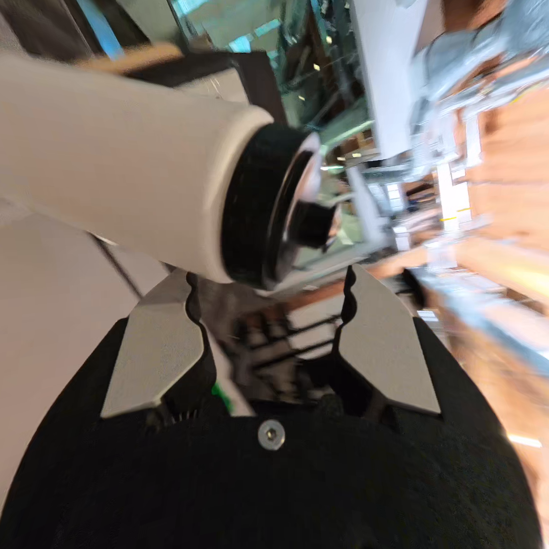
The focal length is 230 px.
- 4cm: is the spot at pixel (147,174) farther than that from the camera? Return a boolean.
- true
